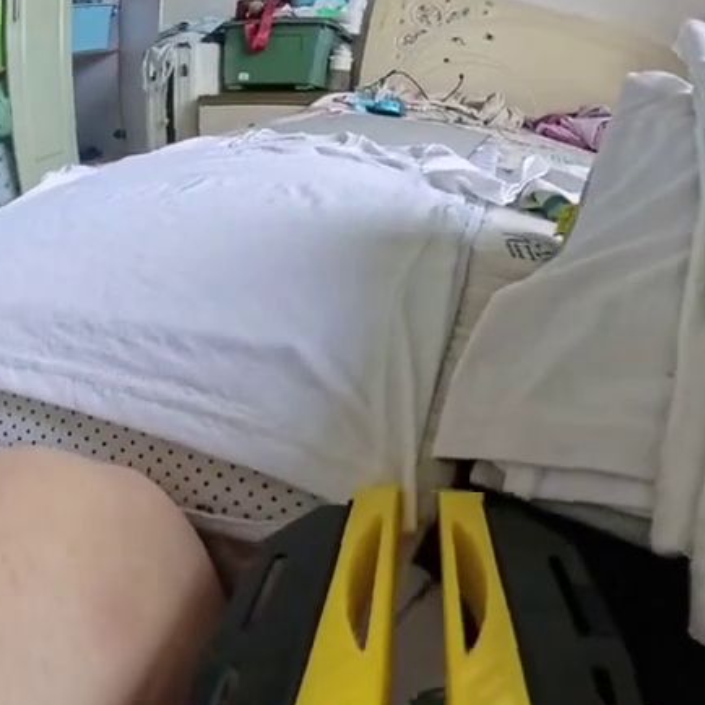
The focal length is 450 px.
From the surface at (301, 455), how far is the surface at (473, 121)?
Roughly 1779 mm in a straight line.

Give the depth of the surface at (210, 387) relative to the camera.
I'd estimate 212 mm.

How far off is the surface at (229, 117) from whoever took this picture?
Roughly 1786 mm.

Any idea how far the surface at (301, 337) is from the surface at (653, 337)?
About 157 mm apart.

